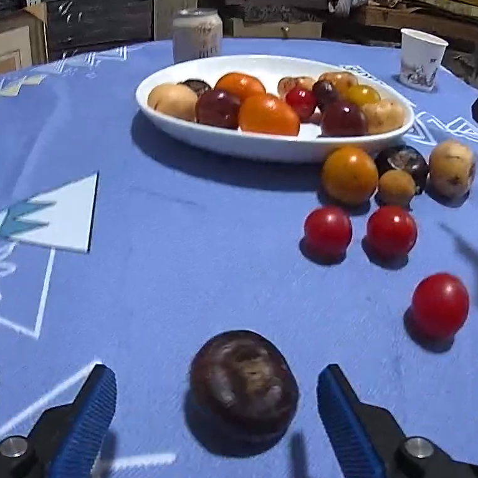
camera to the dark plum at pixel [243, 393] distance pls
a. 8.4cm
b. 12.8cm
b

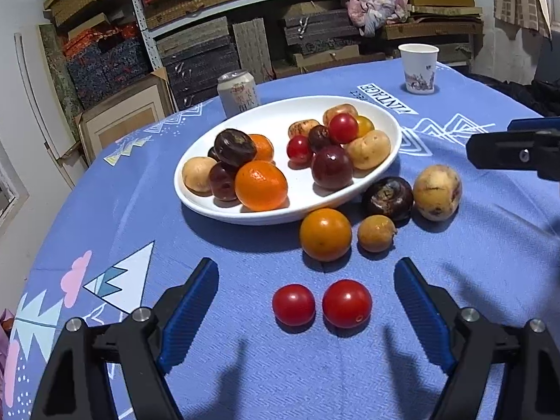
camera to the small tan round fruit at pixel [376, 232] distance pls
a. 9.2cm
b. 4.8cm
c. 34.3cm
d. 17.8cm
d

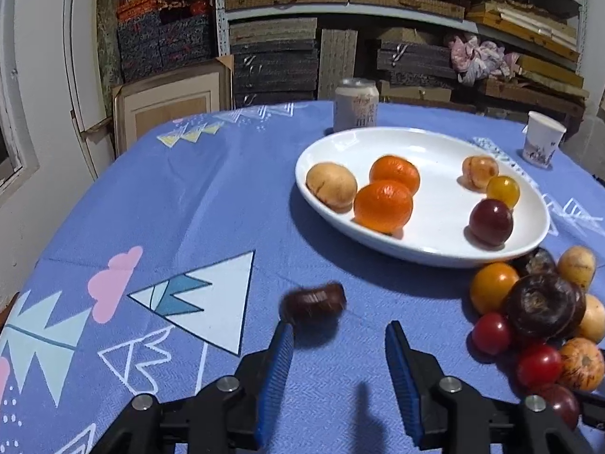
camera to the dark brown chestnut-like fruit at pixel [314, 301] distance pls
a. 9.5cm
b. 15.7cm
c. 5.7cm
b

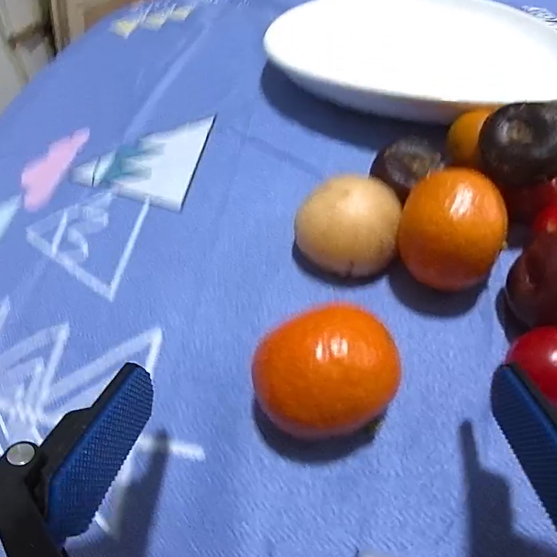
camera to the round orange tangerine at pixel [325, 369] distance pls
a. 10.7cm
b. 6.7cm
a

